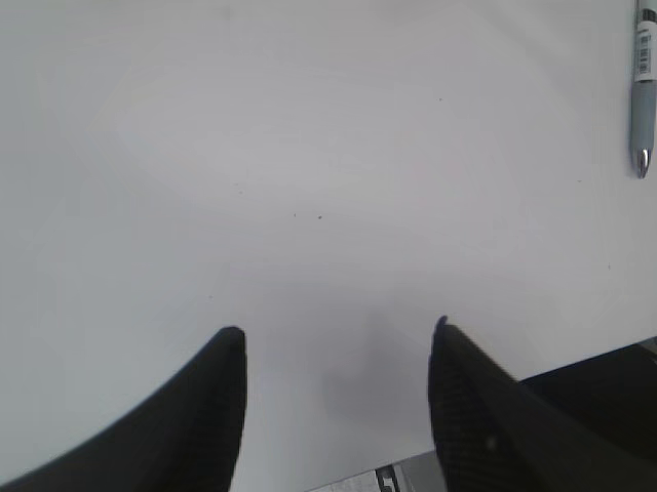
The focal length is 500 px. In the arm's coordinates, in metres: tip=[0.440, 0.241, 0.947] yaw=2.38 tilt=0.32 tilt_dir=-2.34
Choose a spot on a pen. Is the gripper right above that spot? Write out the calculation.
Pen: pixel (644, 89)
Going straight down, the gripper lands at: (332, 267)
Error right in the image ≈ 0.178 m
Error up in the image ≈ 0.106 m
Image right, in the arm's axes = (cos(yaw), sin(yaw)) = (cos(2.38), sin(2.38)) = (-0.724, 0.690)
Image up, in the arm's axes = (-sin(yaw), cos(yaw)) = (-0.690, -0.724)
Move = error right × image right + error up × image up = 0.178 × (-0.724, 0.690) + 0.106 × (-0.690, -0.724) = (-0.202, 0.046) m
Target = tip + move = (0.440, 0.241) + (-0.202, 0.046) = (0.238, 0.287) m
Distance to move = √((-0.202)² + 0.046²) = 0.207 m
Lined up (within 0.02 m)? 0.207 ≥ 0.02, so no
